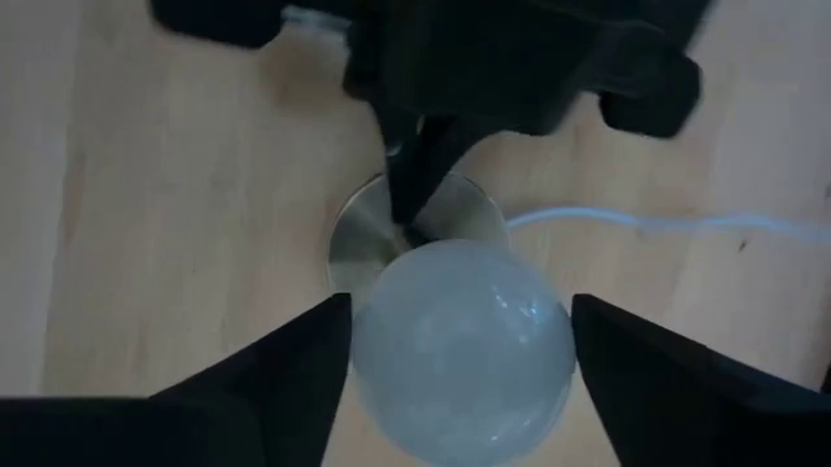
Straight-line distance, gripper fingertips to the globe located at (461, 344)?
About 0.011 m.
